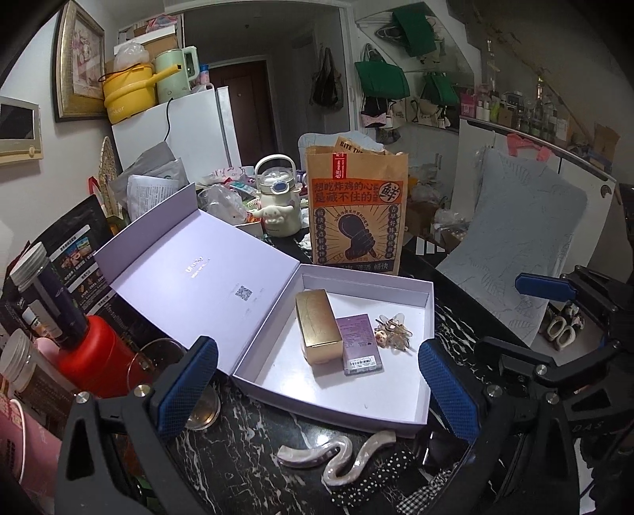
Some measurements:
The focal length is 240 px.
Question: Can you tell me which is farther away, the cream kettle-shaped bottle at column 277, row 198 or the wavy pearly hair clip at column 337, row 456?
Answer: Comparing the wavy pearly hair clip at column 337, row 456 and the cream kettle-shaped bottle at column 277, row 198, the more distant object is the cream kettle-shaped bottle.

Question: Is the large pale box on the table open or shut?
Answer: The large pale box is open.

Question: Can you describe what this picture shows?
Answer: A cluttered black marbled table in a home holds an open lilac box with small items inside, a printed paper bag and various containers, with gripper jaws at the edges.

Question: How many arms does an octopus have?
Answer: An octopus has eight arms.

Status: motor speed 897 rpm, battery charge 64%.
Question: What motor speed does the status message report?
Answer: 897 rpm

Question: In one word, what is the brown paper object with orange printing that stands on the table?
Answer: Bag

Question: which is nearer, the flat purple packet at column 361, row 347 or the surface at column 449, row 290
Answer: Weighing the flat purple packet at column 361, row 347 against the surface at column 449, row 290 for camera distance, the nearer is the flat purple packet at column 361, row 347.

